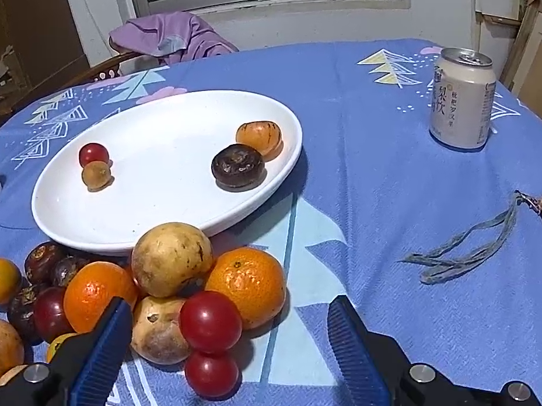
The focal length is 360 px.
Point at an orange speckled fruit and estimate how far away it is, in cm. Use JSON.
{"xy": [250, 276], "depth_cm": 18.8}
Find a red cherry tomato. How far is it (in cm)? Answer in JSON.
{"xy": [211, 324], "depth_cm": 16.4}
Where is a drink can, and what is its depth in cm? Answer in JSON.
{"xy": [464, 76], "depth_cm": 25.5}
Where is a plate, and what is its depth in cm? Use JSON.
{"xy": [163, 145], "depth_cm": 38.3}
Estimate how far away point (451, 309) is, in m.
0.180
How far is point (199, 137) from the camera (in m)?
0.381
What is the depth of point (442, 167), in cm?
28.5
